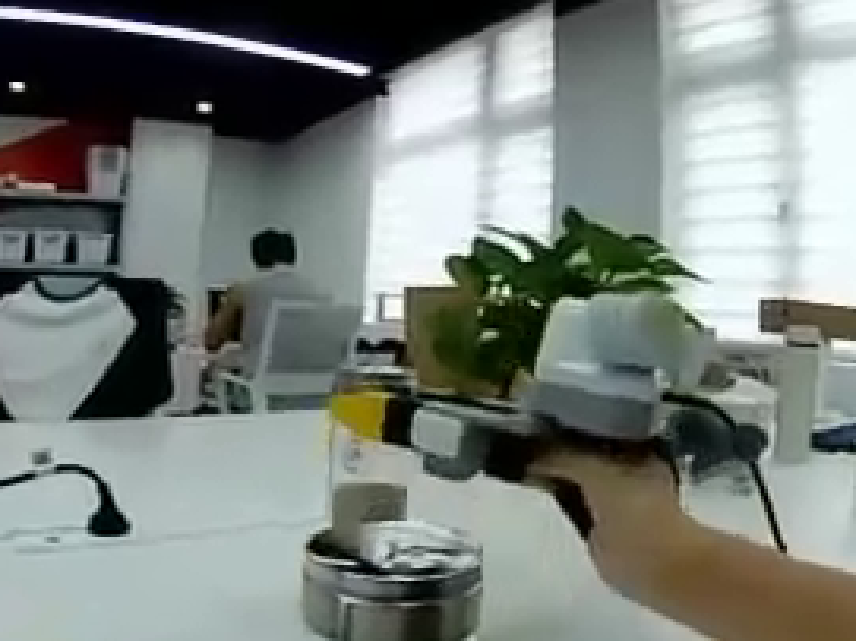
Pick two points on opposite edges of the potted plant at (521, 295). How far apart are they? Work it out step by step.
Real size: about 31.6 cm
Edge pixels: (434, 350), (622, 233)
Apparent size = sqrt((622 - 434)^2 + (350 - 233)^2) = 221 px
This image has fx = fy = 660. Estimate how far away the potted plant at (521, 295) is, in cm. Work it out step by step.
Depth = focal length * real size / apparent size = 660 * 31.6 / 221 = 94.4 cm
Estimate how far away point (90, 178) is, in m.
4.540
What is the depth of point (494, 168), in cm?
345.7
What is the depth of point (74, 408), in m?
1.082
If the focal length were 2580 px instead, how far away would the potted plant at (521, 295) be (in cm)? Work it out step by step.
Depth = focal length * real size / apparent size = 2580 * 31.6 / 221 = 368.9 cm
